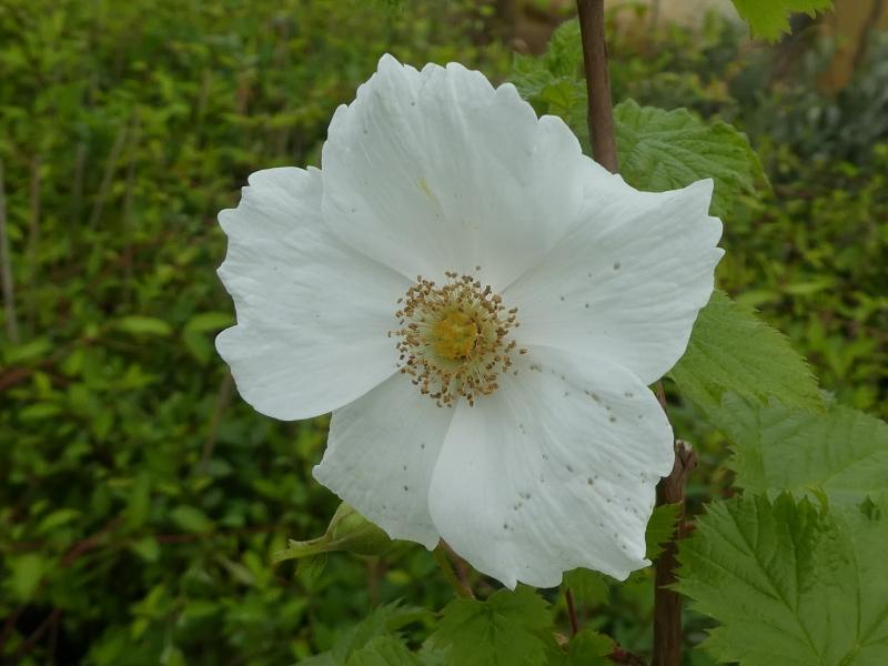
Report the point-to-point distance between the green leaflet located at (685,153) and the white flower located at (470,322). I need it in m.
Roughly 0.042 m
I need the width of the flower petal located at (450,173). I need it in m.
Roughly 0.033 m
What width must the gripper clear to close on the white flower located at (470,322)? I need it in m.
Roughly 0.069 m
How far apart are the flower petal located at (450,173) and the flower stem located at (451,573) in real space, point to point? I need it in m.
Roughly 0.062 m
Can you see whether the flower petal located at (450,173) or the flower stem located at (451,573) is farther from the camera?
The flower stem
